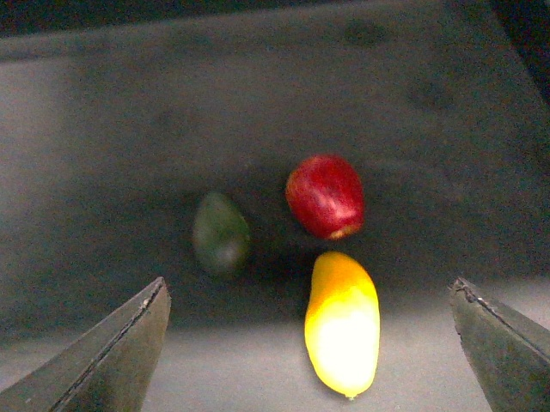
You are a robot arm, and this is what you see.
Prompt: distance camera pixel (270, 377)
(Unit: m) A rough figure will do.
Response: 0.30 m

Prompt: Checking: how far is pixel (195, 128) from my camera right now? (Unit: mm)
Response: 432 mm

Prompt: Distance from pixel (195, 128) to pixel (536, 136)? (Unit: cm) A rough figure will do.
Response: 41 cm

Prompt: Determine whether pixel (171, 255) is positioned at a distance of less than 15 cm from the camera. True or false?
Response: False

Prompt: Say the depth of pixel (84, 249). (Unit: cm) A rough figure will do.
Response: 37 cm

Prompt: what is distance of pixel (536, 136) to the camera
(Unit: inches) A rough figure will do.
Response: 15 in

